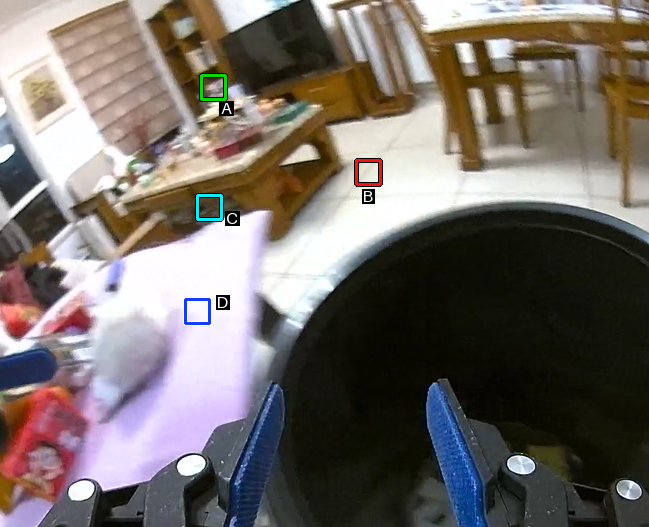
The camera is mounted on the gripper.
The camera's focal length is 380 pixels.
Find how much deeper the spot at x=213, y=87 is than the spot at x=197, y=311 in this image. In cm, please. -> 344 centimetres
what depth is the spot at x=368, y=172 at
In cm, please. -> 222 centimetres
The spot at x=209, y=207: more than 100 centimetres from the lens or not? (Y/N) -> Y
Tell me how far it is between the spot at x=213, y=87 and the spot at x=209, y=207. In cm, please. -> 224 centimetres
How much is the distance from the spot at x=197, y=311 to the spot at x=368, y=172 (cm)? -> 202 centimetres
